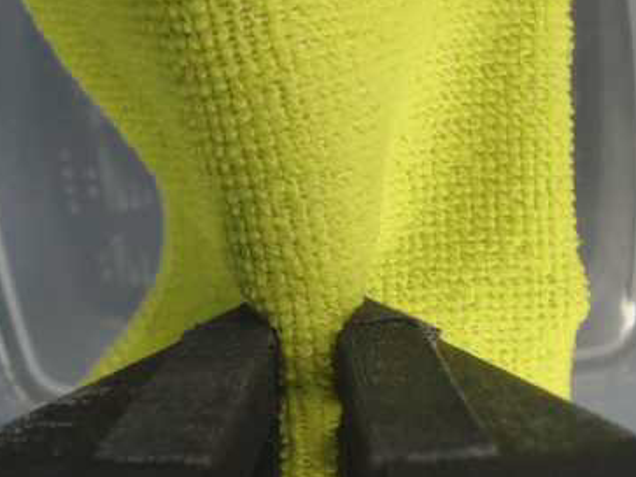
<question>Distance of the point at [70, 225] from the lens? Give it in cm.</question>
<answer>26.7</answer>
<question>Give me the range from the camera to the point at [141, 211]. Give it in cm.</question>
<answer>26.4</answer>
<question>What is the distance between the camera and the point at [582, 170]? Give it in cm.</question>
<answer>25.6</answer>
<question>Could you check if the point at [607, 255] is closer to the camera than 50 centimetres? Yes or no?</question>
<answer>Yes.</answer>
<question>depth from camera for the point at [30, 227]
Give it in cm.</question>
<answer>26.8</answer>
